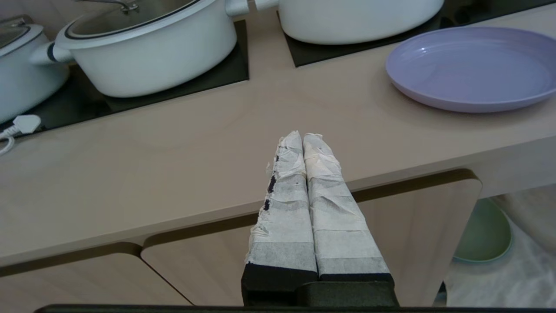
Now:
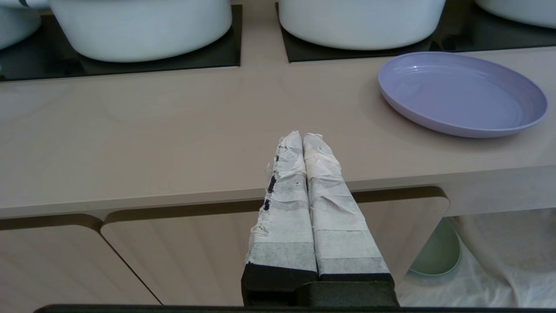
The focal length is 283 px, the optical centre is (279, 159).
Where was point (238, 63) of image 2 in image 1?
[247, 77]
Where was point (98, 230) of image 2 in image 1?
[138, 255]
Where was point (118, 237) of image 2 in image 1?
[157, 259]
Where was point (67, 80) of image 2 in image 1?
[97, 120]
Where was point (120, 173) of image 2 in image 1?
[151, 200]
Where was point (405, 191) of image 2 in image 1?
[429, 178]
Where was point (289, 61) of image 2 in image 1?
[296, 65]
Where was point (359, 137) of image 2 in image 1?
[374, 130]
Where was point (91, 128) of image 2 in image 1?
[121, 162]
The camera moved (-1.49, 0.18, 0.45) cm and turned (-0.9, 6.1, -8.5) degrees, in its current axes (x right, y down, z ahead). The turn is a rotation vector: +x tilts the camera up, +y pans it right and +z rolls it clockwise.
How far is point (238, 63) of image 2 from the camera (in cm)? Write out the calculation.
Match in image 1: (247, 77)
Lens distortion: small
Without the rotation = (247, 77) rotated by (0.9, -6.1, 8.5) degrees = (229, 65)
Disparity in x = 229 - 238 = -9 px, too small to triangulate
Depth by eye ≈ 49.0 cm
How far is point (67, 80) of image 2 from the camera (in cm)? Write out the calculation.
Match in image 1: (97, 120)
Lens distortion: small
Without the rotation = (97, 120) rotated by (0.9, -6.1, 8.5) degrees = (60, 81)
Disparity in x = 60 - 67 = -7 px, too small to triangulate
Depth by eye ≈ 47.1 cm
